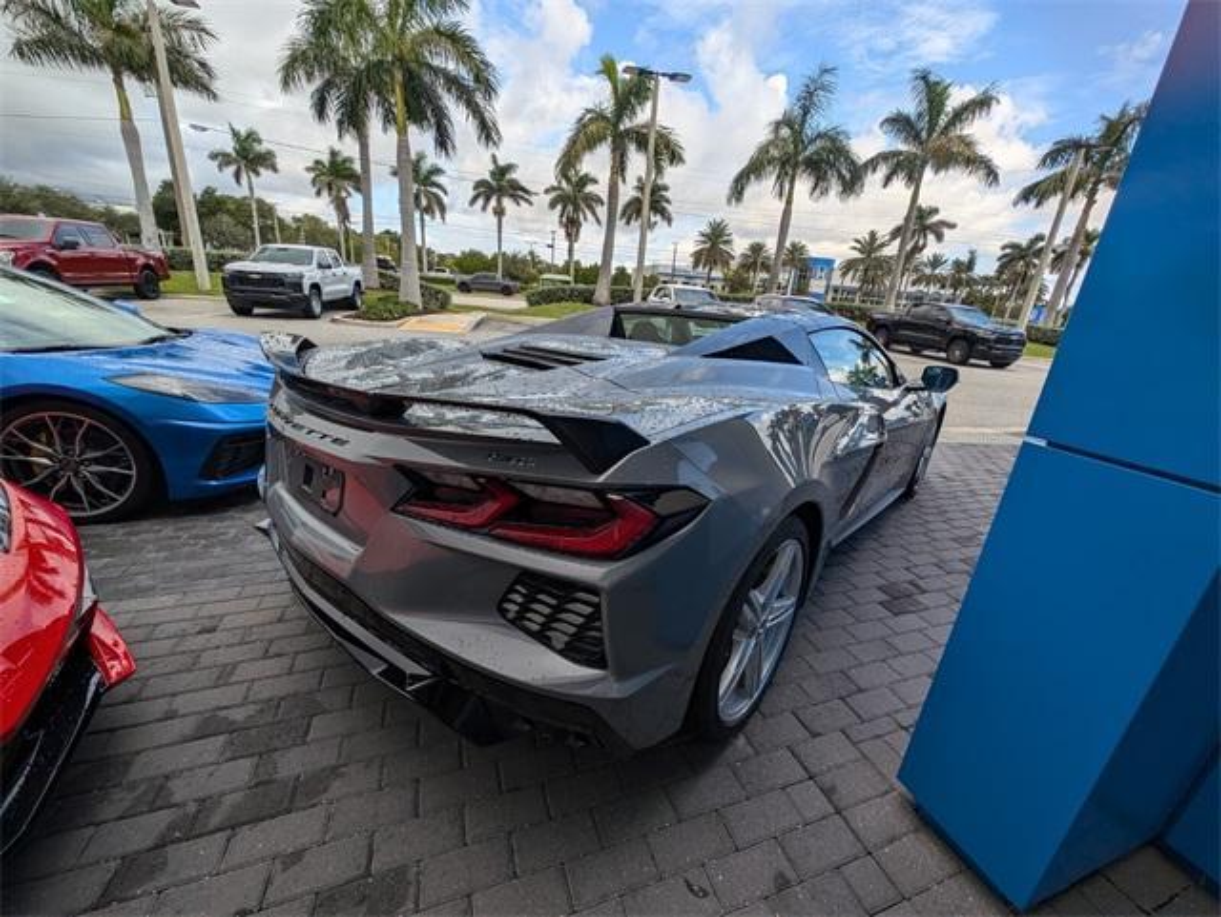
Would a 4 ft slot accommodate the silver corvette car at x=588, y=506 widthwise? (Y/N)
N
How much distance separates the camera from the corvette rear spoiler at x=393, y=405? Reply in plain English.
Along the camera's viewing axis, the corvette rear spoiler at x=393, y=405 is 9.4 ft out.
